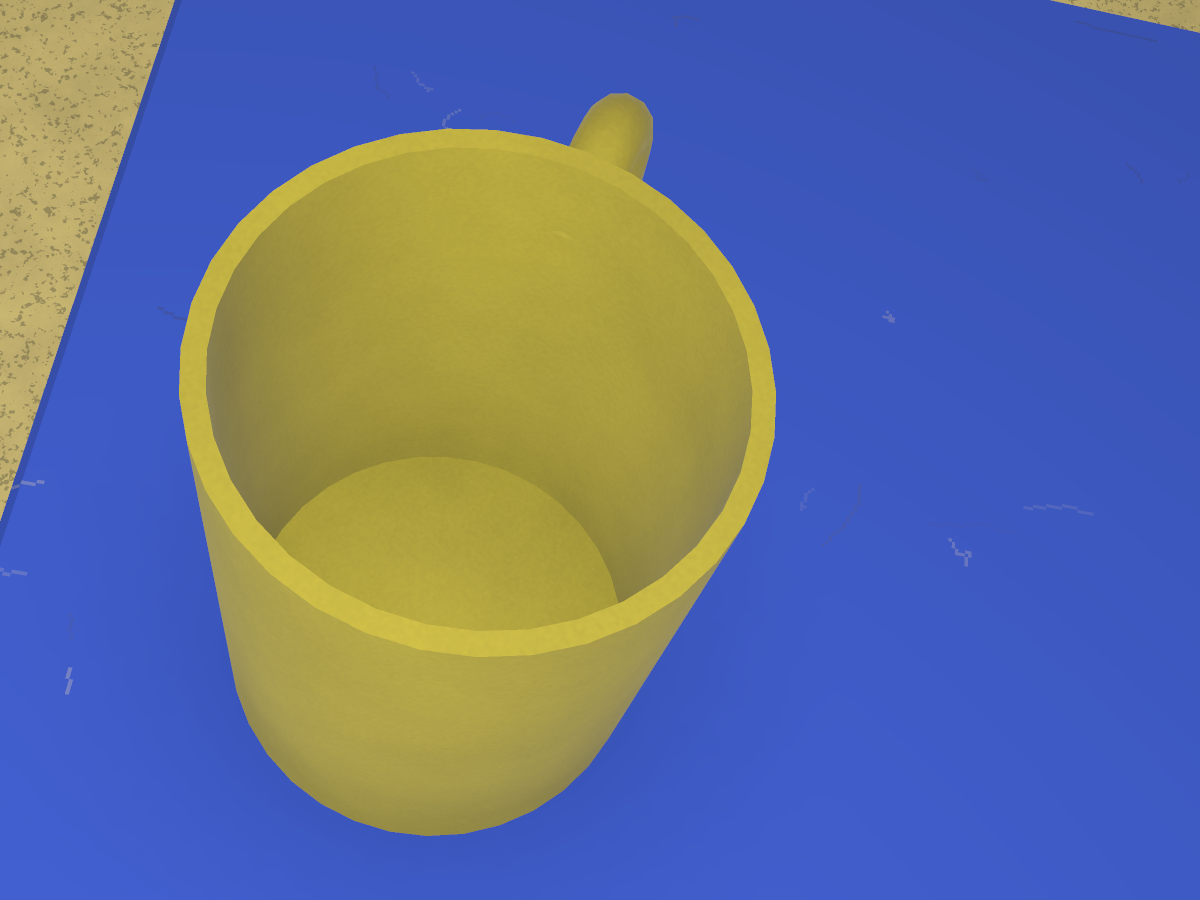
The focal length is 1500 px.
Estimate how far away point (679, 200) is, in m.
0.316
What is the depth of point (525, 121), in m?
0.319
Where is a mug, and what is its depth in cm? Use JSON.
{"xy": [466, 459], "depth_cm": 27.8}
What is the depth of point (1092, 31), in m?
0.357
